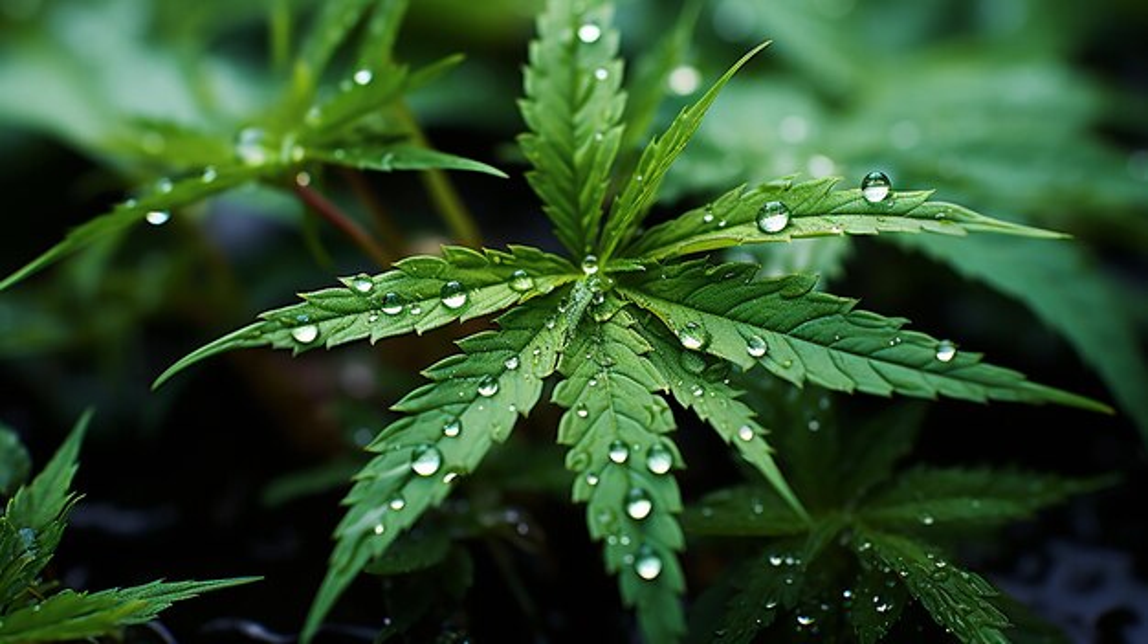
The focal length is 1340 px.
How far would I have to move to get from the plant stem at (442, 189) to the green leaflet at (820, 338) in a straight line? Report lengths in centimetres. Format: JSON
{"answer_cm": 7.0}
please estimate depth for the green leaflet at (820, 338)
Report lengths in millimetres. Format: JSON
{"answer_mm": 152}
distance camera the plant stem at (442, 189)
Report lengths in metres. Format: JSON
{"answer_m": 0.200}
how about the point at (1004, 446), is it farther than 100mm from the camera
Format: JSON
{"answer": true}
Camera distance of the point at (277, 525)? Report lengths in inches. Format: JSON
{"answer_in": 8.2}
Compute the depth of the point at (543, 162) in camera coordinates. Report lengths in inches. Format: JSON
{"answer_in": 6.6}
